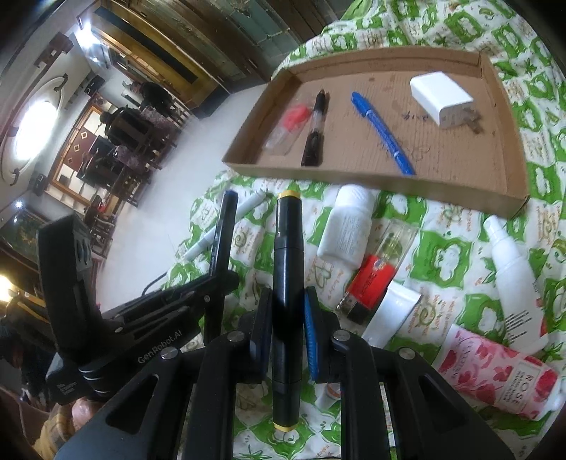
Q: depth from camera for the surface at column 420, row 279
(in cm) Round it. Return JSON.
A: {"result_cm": 13}
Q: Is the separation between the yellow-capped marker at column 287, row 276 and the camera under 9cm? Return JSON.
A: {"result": false}
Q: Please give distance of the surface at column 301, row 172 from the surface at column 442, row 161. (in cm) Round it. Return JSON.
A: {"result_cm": 12}
